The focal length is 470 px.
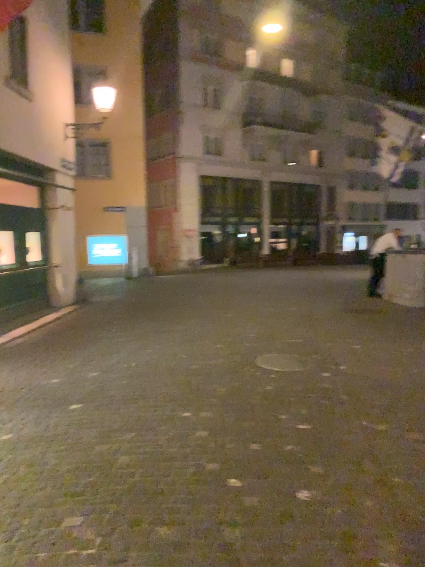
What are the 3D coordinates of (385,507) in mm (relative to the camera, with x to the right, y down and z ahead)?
(995, 1317, 2697)

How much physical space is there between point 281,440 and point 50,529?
67.7 inches

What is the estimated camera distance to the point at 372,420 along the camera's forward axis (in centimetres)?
390

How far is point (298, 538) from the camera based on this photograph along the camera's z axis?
242 centimetres

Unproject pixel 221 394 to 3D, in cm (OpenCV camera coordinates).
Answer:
(9, 112, 449)

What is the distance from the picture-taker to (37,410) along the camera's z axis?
431 cm

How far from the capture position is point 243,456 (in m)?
3.27

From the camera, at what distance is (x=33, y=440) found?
12.0 feet

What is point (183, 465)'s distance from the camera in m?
3.15

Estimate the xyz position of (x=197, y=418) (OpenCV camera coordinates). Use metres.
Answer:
(-0.12, 1.18, 3.93)

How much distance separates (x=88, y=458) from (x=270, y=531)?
1434 millimetres

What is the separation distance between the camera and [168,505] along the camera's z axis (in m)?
2.69

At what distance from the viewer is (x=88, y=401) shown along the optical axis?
4.43 metres

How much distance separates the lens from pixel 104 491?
2846 mm
